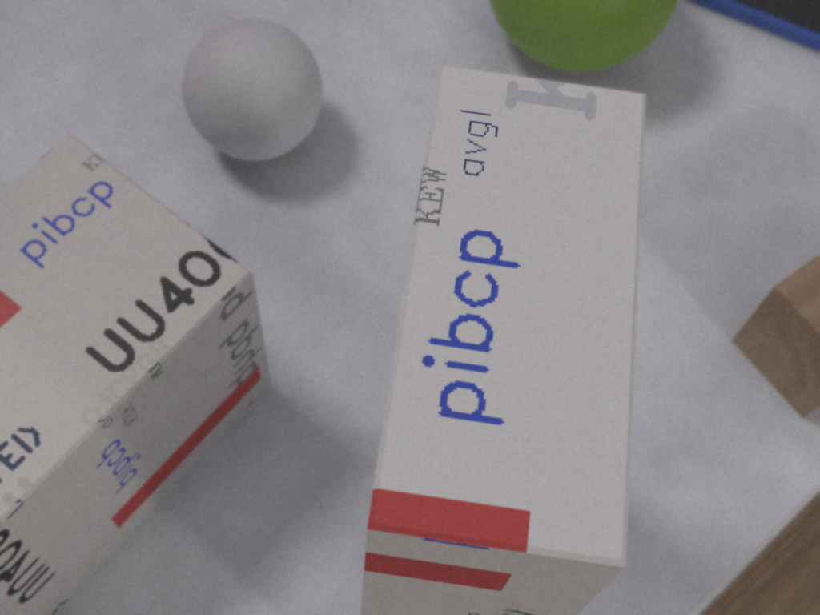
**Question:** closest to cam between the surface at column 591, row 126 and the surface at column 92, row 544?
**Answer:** the surface at column 591, row 126

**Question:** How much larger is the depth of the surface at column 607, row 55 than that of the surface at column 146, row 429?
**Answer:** 0.094 m

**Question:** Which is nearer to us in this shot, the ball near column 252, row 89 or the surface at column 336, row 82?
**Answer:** the ball near column 252, row 89

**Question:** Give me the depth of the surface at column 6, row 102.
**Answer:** 0.384 m

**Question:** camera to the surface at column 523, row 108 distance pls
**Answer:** 0.181 m

